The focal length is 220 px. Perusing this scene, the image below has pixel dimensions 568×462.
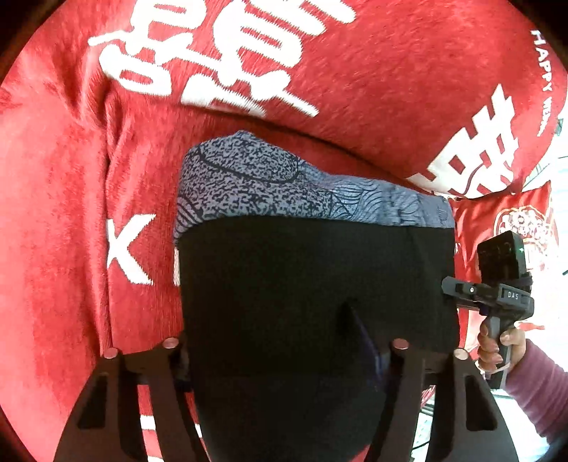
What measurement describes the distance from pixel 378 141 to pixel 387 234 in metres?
0.103

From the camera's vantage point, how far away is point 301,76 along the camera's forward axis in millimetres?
121

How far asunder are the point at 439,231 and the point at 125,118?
1.029 feet

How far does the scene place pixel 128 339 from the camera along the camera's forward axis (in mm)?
114

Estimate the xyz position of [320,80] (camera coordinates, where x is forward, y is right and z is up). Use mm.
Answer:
(125, 24, 116)

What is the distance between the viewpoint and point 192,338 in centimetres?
8.0

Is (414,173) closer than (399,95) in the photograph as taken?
No

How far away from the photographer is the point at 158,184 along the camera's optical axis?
141mm

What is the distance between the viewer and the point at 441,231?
0.608 ft

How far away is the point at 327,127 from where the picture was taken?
162 mm

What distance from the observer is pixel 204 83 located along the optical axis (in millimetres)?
108

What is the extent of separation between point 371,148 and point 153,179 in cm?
19.8

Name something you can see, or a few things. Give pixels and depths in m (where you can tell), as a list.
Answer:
- folded pants (312, 277): 0.106 m
- red sofa cover (373, 64): 0.115 m
- red cushion (504, 213)

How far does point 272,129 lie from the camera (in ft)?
0.623

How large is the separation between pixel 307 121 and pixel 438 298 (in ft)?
0.653

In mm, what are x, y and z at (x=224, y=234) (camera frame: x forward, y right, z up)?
(93, -27, 3)

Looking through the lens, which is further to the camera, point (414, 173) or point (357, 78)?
point (414, 173)

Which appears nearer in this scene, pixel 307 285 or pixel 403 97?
pixel 307 285
